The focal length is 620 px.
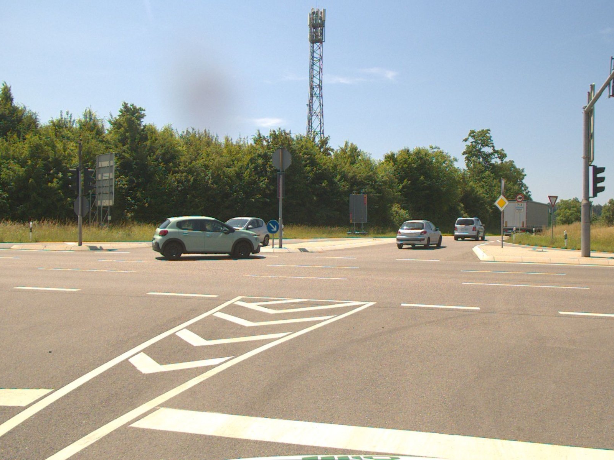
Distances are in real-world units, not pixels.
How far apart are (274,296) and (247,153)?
165ft

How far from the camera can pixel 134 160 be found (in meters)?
56.7

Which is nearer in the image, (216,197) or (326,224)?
(216,197)

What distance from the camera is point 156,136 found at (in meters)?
57.4

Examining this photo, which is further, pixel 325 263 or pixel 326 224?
pixel 326 224

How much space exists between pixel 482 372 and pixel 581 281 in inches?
440

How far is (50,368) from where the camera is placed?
6.43 m

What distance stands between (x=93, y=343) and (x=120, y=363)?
4.42 ft

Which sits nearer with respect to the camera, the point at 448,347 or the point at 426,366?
the point at 426,366

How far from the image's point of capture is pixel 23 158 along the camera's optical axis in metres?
48.9

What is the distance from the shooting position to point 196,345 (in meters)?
7.81

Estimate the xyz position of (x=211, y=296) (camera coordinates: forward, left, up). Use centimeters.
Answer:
(1280, 196, -130)

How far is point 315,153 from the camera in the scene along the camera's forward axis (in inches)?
2657

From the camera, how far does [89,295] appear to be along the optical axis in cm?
1269

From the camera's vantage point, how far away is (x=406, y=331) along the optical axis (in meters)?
9.00

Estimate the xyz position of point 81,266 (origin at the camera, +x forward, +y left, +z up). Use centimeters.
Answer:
(1957, 707, -108)

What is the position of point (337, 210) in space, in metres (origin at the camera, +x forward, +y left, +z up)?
(68.68, -3.32, 2.03)

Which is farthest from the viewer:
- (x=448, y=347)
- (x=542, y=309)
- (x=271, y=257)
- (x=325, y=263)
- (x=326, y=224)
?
(x=326, y=224)

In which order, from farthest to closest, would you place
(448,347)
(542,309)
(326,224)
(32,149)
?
1. (326,224)
2. (32,149)
3. (542,309)
4. (448,347)

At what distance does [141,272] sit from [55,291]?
415 cm

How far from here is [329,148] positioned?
7187cm

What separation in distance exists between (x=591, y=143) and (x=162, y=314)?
19.3 meters

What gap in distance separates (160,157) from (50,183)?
35.5 feet
